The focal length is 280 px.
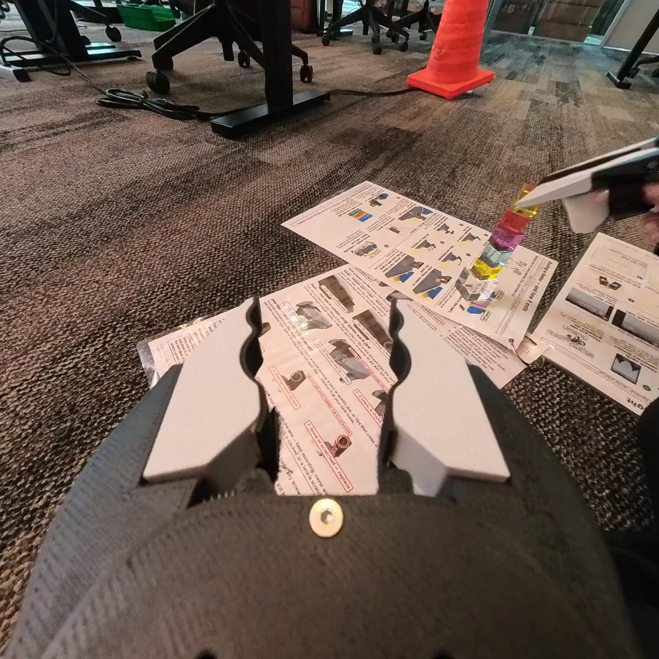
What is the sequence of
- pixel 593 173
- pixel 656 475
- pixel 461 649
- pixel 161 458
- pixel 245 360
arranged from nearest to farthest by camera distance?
pixel 461 649
pixel 161 458
pixel 245 360
pixel 593 173
pixel 656 475

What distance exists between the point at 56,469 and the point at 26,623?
0.978ft

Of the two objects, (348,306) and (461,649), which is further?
(348,306)

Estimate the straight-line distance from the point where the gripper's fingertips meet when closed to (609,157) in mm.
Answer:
343

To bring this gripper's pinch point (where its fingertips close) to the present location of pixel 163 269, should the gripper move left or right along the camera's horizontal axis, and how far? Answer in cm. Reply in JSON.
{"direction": "left", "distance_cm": 25.1}

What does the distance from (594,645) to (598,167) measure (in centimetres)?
35.2

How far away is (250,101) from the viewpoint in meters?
1.02

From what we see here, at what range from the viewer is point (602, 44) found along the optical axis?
4.00m

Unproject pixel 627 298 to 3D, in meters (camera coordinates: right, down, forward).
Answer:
(0.486, -0.051, 0.450)

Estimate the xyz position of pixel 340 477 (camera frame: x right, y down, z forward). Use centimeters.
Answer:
(1.1, 13.9, 25.9)

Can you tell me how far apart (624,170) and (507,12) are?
6905 mm

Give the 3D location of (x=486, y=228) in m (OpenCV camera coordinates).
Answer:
(0.321, -0.208, 0.566)

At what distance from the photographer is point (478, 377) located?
87 mm

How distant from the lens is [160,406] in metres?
0.08

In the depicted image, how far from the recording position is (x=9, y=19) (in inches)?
68.98

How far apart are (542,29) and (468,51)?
213.01 inches

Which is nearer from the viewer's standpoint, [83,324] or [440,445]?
[440,445]

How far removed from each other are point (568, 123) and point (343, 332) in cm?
152.4

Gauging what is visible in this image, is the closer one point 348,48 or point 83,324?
point 83,324

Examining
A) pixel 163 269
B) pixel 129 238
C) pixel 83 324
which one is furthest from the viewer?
pixel 129 238

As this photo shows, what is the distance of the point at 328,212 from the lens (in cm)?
55.9

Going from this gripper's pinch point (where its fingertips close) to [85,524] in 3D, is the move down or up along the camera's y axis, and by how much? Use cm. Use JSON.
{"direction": "down", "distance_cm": 5.2}

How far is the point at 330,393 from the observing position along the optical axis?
0.31m

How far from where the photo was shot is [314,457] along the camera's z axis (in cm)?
26.9

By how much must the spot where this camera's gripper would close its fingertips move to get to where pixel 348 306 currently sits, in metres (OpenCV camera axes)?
(0.027, -0.018, 0.247)

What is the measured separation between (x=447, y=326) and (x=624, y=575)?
0.882ft

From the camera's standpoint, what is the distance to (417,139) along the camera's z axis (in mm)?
879
